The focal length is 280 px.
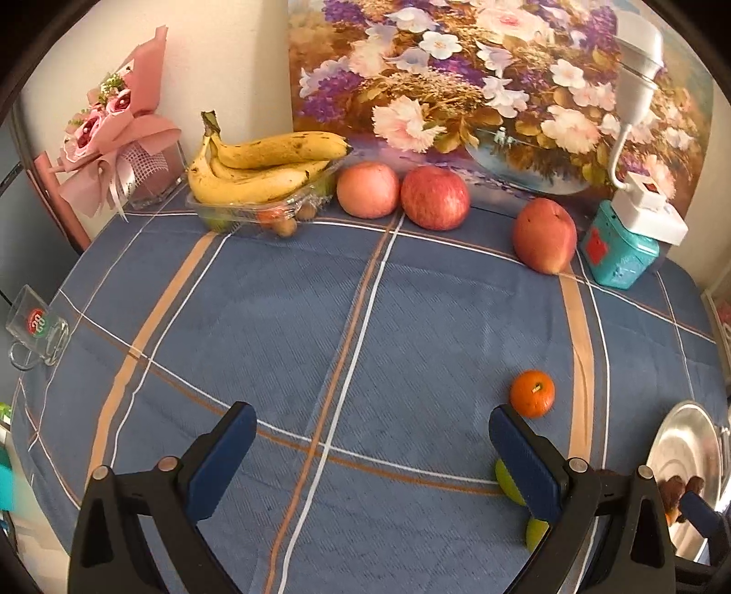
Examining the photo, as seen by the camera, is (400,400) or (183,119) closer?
(400,400)

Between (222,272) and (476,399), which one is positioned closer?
(476,399)

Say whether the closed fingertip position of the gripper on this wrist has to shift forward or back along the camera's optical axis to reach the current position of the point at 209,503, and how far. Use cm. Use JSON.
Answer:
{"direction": "back", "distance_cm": 7.0}

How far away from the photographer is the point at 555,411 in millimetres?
189

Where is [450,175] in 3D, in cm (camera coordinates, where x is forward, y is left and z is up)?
(27.2, -8.9, 16.1)

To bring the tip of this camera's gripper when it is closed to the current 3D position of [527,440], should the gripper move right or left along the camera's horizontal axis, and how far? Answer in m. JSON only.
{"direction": "right", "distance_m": 0.054}

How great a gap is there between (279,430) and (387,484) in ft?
0.29

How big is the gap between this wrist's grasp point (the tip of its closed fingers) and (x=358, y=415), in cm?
7.9

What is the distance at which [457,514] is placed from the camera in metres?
0.16

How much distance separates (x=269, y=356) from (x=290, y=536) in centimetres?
14.8

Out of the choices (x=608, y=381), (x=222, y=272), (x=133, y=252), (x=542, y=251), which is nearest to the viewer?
(x=608, y=381)

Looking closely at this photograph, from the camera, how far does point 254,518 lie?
15.6cm

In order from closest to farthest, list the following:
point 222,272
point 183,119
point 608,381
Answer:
point 608,381 → point 222,272 → point 183,119

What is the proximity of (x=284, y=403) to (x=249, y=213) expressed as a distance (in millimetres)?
209

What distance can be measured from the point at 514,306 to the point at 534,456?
20.1 centimetres

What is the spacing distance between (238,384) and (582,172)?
446mm

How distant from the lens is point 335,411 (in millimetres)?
203

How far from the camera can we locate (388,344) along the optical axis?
230 millimetres

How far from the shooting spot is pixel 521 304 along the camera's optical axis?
24.4 centimetres

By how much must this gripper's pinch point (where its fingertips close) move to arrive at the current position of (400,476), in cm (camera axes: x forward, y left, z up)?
(4.5, -2.2, -7.4)

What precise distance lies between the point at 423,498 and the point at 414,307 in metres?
0.16

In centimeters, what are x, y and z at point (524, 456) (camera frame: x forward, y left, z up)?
(7.6, -5.2, -4.5)

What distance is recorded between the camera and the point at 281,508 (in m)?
0.16

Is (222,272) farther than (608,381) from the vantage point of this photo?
Yes

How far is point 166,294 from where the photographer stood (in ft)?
0.89

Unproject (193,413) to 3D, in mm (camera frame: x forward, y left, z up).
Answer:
(199, 152, -79)

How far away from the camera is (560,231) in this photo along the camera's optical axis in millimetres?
226
